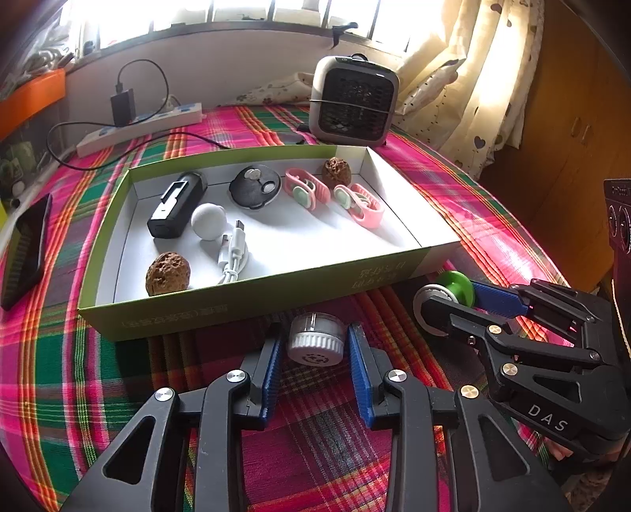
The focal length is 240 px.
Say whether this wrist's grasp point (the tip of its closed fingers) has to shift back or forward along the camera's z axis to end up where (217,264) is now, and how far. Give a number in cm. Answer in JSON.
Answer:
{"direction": "forward", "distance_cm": 1.9}

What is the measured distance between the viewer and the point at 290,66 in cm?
42.9

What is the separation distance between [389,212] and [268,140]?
19.7 cm

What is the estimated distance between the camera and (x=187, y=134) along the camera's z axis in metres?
0.288

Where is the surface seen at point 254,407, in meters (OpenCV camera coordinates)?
(-0.020, 0.045, 0.068)

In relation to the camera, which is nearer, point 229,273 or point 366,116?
point 229,273

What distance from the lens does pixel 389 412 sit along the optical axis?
65 mm

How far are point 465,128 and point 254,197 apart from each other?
876 mm

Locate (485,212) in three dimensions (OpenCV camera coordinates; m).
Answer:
(0.243, -0.080, 0.279)

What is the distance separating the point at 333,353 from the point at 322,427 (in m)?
0.039

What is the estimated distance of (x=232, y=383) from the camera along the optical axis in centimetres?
7.3

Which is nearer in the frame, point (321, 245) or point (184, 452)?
point (184, 452)

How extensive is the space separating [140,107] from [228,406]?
2.027 ft

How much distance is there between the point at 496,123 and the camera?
57.6 cm

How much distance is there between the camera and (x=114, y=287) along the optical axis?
0.119 m

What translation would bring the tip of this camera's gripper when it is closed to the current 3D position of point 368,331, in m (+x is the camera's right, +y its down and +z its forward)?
(0.032, 0.002, 0.008)

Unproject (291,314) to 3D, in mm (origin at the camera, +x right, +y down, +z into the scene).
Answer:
(-14, 27, 138)

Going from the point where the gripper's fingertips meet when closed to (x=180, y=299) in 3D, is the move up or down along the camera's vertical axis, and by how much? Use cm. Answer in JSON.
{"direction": "up", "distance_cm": 2.1}

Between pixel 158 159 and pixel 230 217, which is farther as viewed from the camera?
pixel 158 159

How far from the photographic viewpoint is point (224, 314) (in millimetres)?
117

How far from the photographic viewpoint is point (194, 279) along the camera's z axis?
0.456 ft

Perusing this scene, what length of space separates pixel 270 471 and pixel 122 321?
0.331 feet

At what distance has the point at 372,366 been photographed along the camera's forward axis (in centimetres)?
8.5

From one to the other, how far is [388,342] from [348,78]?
12.20 inches

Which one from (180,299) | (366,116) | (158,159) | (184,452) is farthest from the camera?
(366,116)

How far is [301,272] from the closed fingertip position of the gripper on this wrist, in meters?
0.038

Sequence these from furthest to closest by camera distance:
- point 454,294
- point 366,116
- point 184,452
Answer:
point 366,116 > point 454,294 > point 184,452
